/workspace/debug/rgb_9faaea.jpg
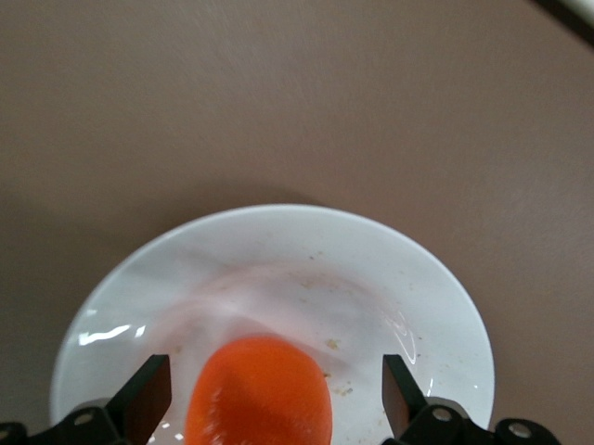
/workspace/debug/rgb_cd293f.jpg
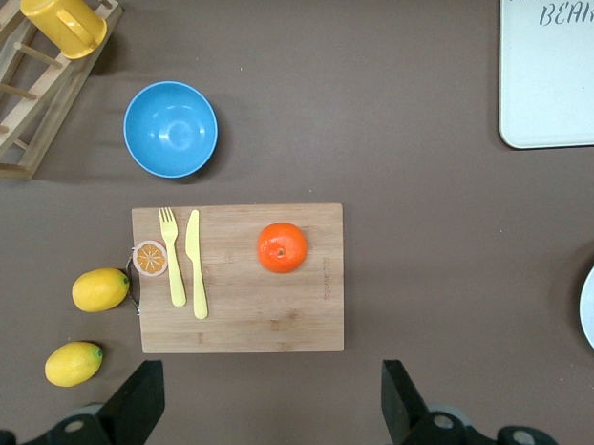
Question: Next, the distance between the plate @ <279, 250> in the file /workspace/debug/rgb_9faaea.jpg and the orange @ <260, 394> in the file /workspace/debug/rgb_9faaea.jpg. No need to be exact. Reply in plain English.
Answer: Around 7 cm.

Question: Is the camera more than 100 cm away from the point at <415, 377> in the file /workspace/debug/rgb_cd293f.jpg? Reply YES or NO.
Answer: NO.

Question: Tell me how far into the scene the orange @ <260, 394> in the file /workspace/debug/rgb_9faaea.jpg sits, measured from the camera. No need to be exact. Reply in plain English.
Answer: It's roughly 17 cm from the lens.

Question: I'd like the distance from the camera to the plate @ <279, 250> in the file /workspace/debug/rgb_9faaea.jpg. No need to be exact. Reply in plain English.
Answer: Close to 18 cm.

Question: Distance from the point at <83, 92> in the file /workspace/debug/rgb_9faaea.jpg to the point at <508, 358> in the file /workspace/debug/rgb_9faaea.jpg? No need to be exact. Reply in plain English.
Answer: About 28 cm apart.

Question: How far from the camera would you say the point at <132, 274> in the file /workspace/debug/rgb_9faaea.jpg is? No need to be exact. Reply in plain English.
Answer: 17 cm or so.

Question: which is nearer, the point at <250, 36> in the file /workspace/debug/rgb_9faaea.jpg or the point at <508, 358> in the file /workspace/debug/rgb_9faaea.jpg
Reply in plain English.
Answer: Looks like the point at <250, 36> in the file /workspace/debug/rgb_9faaea.jpg.

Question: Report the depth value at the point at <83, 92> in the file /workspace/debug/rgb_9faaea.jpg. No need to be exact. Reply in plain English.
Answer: 17 cm from the camera.

